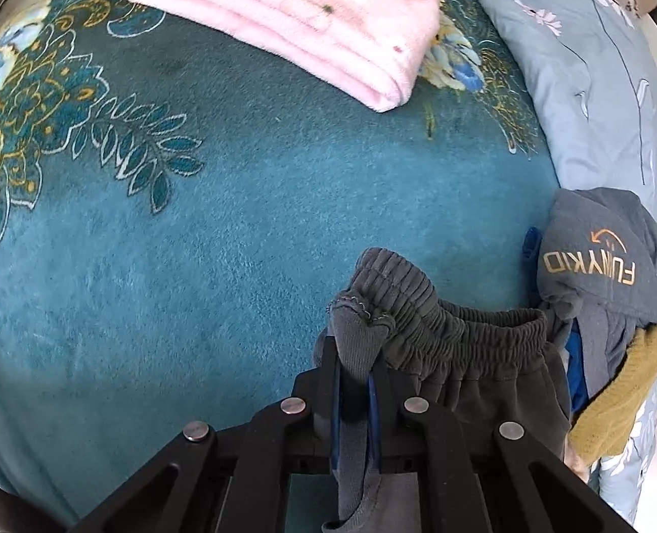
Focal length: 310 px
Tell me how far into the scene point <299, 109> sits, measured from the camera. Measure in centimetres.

Looking through the camera, point <299, 109> is about 22.1 cm away.

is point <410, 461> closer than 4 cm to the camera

No

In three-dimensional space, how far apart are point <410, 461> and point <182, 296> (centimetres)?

From point <410, 461> to point <182, 296> it is 15.3 cm.

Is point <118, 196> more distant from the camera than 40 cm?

No

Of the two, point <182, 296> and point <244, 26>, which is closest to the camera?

Comparing point <182, 296> and point <244, 26>, the smaller distance from the camera belongs to point <182, 296>.

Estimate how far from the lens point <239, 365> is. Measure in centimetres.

The camera is separated from point <239, 365> by 17.7 cm.

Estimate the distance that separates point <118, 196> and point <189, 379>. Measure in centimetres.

The real-world distance between point <118, 196> and point <189, 379> is approximately 12.0 cm.

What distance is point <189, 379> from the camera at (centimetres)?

In camera coordinates, point <189, 379> has a depth of 16.3 cm.

